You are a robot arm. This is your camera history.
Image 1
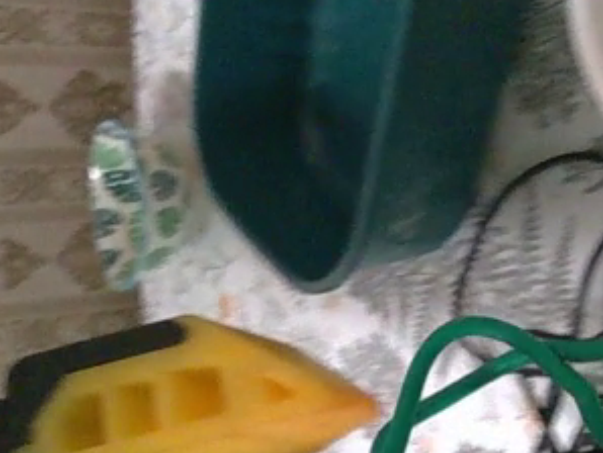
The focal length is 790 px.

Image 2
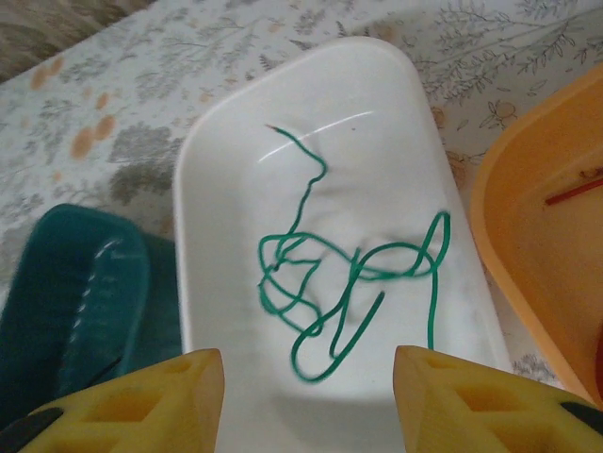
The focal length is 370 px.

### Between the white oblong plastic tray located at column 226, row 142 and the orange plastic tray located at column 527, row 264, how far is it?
0.203 m.

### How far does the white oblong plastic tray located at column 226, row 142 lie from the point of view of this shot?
0.261 m.

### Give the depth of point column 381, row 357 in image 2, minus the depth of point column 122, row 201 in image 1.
-0.403 m.

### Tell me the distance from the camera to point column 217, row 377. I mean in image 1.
0.149 m.

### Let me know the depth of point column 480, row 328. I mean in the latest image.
0.202 m.

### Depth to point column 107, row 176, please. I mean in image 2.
0.390 m.

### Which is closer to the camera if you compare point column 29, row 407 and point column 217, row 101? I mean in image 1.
Point column 29, row 407.

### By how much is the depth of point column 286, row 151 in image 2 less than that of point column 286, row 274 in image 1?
0.046 m.

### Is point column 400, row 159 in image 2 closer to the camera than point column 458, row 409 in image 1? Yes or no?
Yes.

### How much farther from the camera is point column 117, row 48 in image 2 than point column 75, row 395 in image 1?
0.281 m.

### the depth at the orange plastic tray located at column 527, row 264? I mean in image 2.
0.195 m.

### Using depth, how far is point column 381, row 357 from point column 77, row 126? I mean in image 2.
0.434 m.

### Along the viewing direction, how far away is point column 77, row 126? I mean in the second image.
0.439 m.

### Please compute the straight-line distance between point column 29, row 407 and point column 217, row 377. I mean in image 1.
0.039 m.

